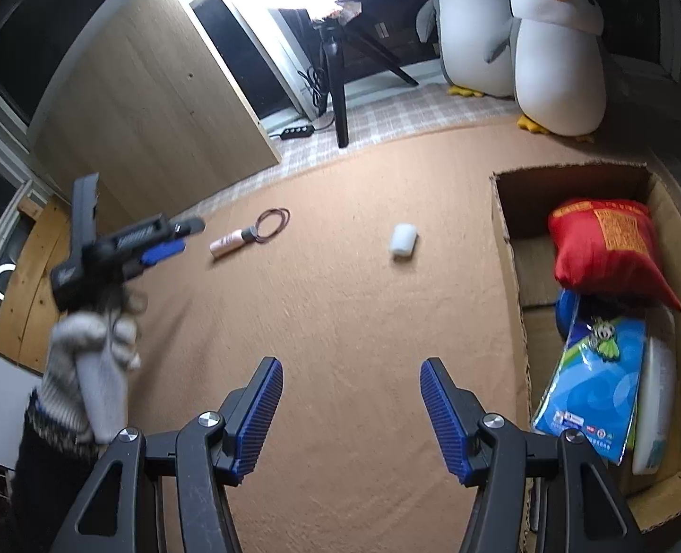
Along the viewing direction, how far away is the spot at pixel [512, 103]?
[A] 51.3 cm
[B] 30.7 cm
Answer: [B]
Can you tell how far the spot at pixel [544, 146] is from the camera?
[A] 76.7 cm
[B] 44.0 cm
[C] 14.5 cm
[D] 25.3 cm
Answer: [D]
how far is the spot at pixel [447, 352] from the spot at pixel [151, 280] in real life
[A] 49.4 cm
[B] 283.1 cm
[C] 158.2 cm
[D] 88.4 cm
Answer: [A]
